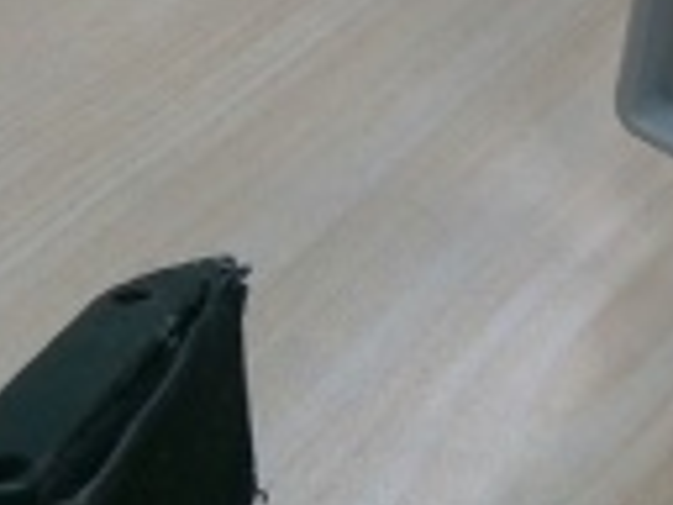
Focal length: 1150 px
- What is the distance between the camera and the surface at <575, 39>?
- about 0.189 metres
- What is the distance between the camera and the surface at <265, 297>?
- about 0.164 metres
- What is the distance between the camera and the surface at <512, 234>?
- about 0.166 metres
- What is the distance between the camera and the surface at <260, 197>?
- about 0.175 metres
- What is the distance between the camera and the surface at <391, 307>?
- about 0.160 metres
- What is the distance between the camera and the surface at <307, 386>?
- about 0.155 metres
